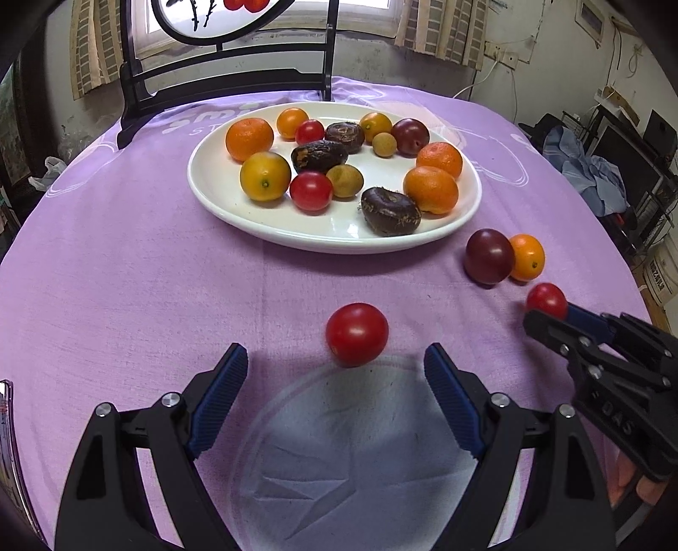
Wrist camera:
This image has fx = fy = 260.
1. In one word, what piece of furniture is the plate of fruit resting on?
Table
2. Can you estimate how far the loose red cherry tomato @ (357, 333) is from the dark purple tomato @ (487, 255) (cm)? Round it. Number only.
10
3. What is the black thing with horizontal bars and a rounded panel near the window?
It is a chair.
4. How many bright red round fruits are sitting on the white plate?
Two
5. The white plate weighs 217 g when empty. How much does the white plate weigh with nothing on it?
217 g
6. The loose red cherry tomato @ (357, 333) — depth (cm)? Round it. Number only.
12
